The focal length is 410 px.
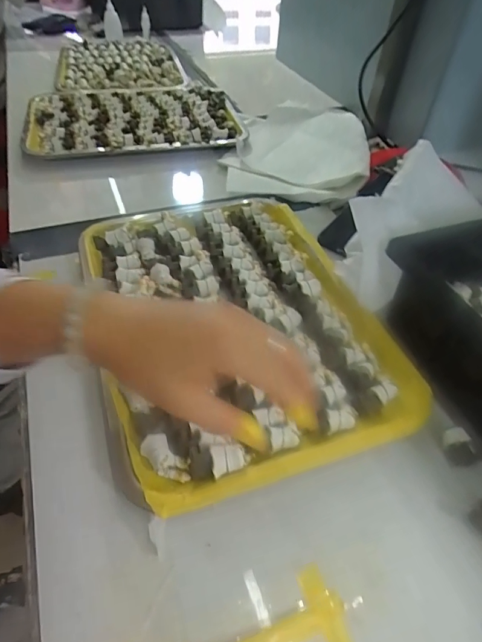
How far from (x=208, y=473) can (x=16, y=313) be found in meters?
0.166

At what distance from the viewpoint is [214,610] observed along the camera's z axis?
0.832 feet

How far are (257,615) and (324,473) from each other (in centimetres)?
9.9

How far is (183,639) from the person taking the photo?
0.243 meters

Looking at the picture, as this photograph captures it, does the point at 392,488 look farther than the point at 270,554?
Yes

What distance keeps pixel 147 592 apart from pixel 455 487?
22.8 cm

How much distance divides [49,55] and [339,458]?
1.442m

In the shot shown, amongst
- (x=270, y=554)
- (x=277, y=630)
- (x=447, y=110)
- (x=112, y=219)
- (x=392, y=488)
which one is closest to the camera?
(x=277, y=630)

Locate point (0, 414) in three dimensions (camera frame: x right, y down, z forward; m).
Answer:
(-0.617, 0.239, 1.047)

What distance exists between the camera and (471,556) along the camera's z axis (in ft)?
0.908

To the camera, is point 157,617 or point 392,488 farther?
point 392,488

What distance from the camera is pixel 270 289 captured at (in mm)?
433

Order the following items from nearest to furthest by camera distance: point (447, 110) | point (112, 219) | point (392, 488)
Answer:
point (392, 488), point (112, 219), point (447, 110)

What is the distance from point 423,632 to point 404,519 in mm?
63

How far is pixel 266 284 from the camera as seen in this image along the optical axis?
434 millimetres

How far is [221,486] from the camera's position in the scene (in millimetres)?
286

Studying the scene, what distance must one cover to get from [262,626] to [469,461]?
0.634 feet

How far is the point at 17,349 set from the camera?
257 millimetres

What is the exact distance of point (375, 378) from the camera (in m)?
0.357

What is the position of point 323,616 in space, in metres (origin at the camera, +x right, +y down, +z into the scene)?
(0.051, 0.183, 0.253)

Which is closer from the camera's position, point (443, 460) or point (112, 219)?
point (443, 460)

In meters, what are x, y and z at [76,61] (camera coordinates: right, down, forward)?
(-0.377, -0.596, 0.936)

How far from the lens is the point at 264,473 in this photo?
0.963 feet
